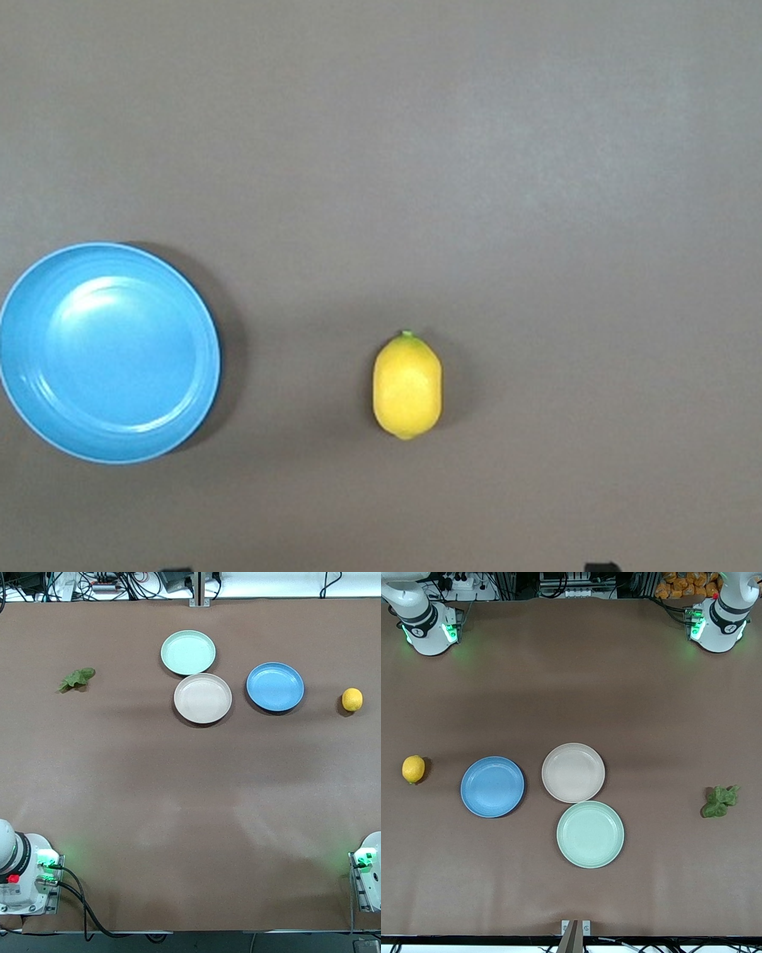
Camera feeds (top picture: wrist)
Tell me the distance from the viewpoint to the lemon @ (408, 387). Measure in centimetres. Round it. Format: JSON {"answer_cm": 54}
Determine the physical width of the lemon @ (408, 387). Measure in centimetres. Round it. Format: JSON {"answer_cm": 6}
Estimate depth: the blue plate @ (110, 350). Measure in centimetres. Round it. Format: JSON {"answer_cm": 60}
